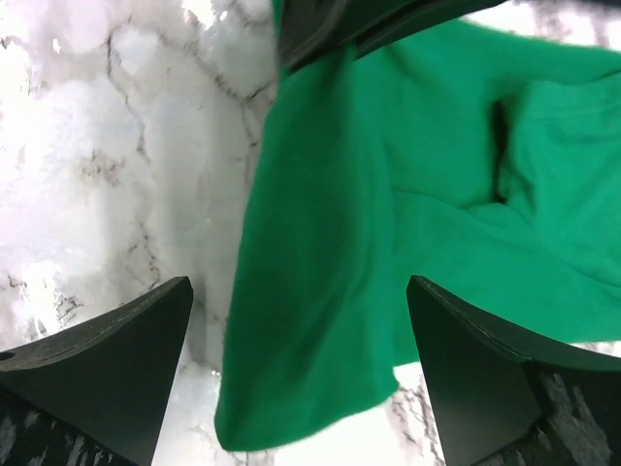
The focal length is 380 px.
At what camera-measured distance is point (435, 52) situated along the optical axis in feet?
0.687

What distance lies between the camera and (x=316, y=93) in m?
0.123

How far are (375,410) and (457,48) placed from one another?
21.3 cm

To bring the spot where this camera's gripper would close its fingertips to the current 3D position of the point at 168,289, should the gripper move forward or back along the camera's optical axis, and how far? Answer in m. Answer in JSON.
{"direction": "back", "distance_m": 0.019}

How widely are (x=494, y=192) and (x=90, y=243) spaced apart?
220 mm

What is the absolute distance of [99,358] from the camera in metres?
0.087

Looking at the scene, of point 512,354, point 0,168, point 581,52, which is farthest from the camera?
point 581,52

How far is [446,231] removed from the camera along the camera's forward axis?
21.8 centimetres

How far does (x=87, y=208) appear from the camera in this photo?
0.517 feet

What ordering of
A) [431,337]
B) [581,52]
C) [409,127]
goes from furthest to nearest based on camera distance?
[581,52]
[409,127]
[431,337]

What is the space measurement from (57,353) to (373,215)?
0.480 ft

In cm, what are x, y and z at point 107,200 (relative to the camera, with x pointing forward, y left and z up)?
(16.0, 8.7, 1.5)

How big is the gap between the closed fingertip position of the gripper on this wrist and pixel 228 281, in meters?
0.047

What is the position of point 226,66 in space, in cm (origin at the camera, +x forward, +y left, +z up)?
(17.4, 4.0, 7.7)

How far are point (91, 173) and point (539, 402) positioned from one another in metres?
0.169

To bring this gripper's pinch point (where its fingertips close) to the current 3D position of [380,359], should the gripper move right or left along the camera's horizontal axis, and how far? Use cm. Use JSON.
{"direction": "right", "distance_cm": 4.2}

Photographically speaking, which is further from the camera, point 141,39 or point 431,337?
point 141,39

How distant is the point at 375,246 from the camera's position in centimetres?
19.5

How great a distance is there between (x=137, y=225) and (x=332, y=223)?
88mm

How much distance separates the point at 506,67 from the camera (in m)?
0.229

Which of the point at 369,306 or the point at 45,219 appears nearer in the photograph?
the point at 45,219

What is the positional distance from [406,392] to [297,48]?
19.5cm

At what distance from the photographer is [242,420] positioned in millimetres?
151

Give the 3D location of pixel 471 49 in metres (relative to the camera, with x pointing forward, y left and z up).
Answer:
(0.220, -0.092, 0.108)

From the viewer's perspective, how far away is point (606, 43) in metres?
0.269

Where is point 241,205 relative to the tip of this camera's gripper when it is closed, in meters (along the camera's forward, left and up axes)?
(0.032, 0.028, 0.034)
